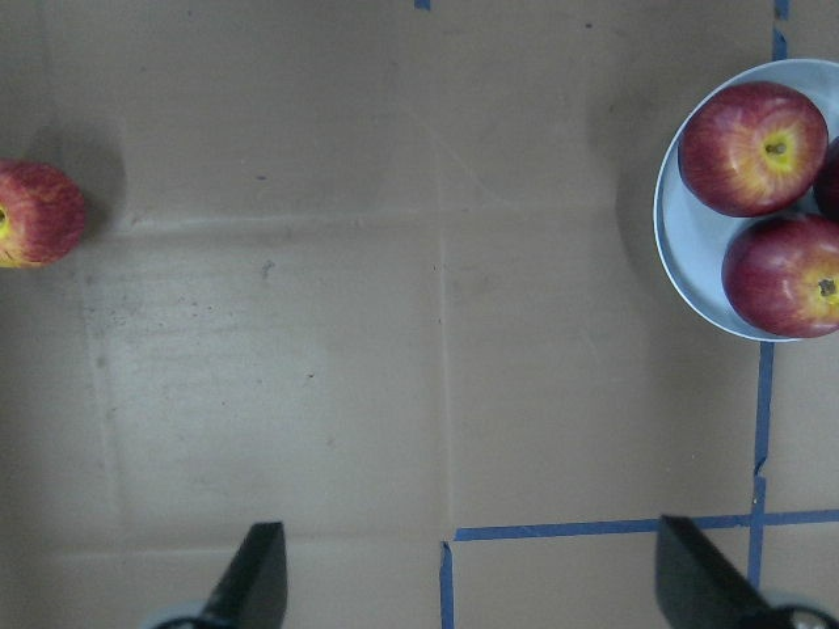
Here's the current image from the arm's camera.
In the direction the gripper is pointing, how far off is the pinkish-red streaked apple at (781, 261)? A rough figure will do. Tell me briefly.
21 cm along the approach axis.
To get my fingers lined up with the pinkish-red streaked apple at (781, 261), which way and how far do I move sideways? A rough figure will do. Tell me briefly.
Around 20 cm to the right.
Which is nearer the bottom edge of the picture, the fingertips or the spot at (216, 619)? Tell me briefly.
The spot at (216, 619) is closer to the bottom edge than the fingertips.
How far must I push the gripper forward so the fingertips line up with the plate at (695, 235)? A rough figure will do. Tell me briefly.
The plate is 26 cm ahead.
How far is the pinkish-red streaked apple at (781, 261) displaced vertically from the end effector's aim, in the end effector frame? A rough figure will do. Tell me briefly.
Around 7 cm up, I think.
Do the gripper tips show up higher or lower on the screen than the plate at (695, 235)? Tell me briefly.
In the picture, the gripper tips appear lower than the plate at (695, 235).
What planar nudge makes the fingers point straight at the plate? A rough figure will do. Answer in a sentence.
Move the gripper 17 cm to the right and 9 cm up.
